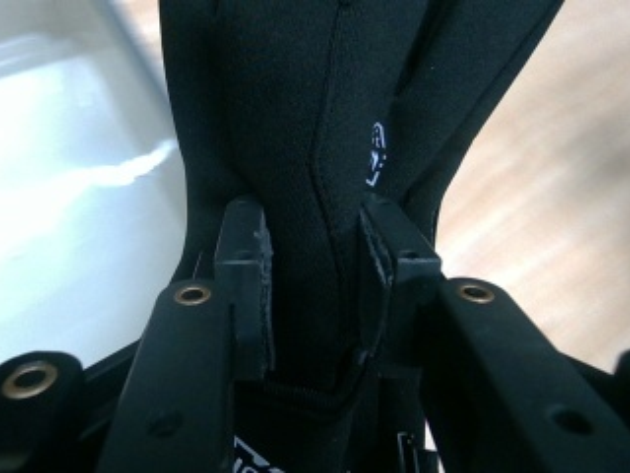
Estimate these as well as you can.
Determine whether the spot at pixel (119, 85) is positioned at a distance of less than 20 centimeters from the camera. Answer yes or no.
no
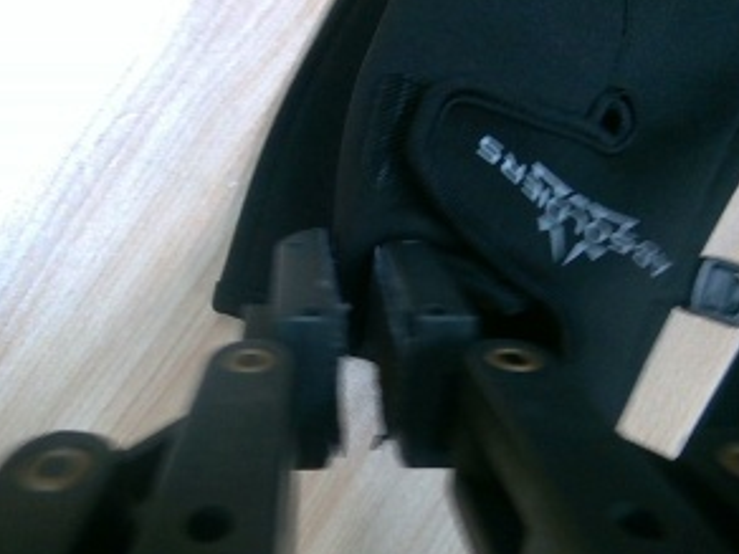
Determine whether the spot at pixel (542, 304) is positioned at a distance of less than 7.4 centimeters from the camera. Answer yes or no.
no
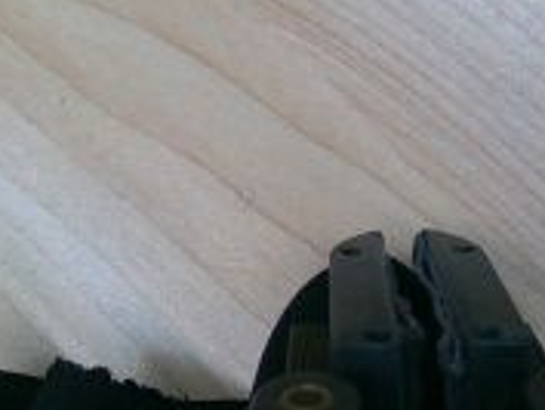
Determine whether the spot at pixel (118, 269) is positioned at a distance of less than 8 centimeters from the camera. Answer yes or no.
no
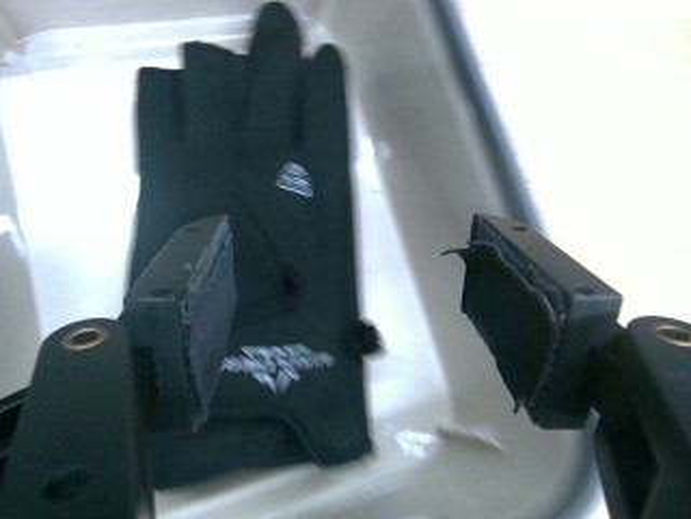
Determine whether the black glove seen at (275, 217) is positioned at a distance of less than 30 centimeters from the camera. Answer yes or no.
yes
